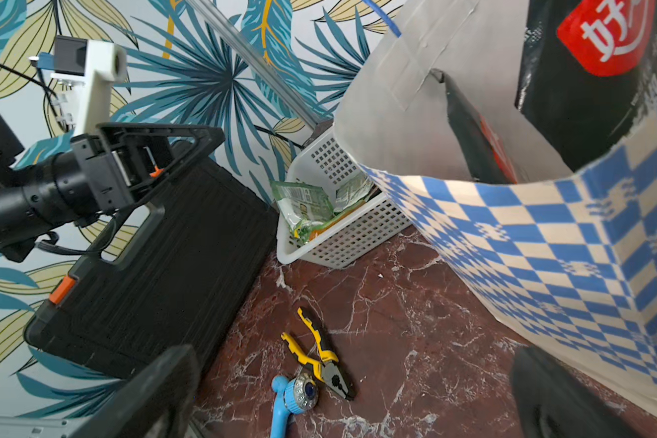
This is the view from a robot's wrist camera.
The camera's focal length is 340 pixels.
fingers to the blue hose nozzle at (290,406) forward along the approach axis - 0.196 meters
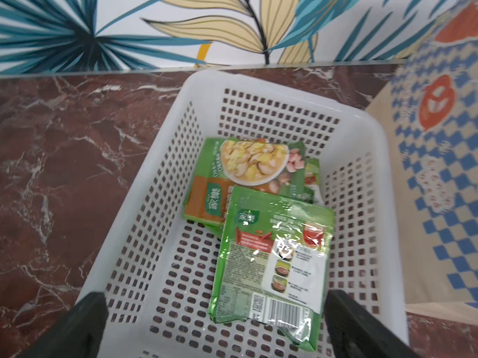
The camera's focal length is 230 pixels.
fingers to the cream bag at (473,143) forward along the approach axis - 0.124 meters
